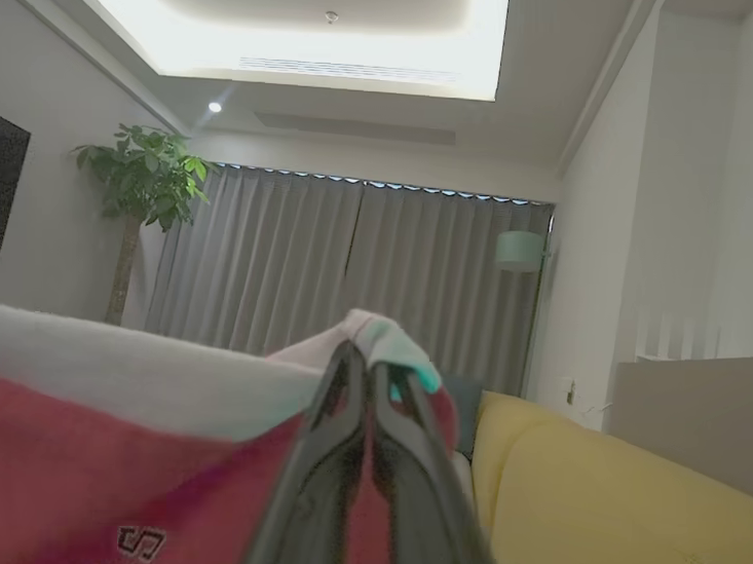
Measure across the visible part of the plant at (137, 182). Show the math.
Physical size ≈ 58.8 cm
Edge pixels: (129, 216), (151, 130)
Apparent size = √((151 - 129)² + (216 - 130)²) = 89 px
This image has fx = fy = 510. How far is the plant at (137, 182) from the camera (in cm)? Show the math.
Distance from the camera = focal length × physical size / apparent size = 510 × 58.8 / 89 = 336.9 cm
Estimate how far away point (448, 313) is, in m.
3.781
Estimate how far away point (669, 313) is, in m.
1.622
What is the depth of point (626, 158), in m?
1.961
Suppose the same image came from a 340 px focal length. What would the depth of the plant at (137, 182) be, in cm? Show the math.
Distance from the camera = focal length × physical size / apparent size = 340 × 58.8 / 89 = 224.6 cm
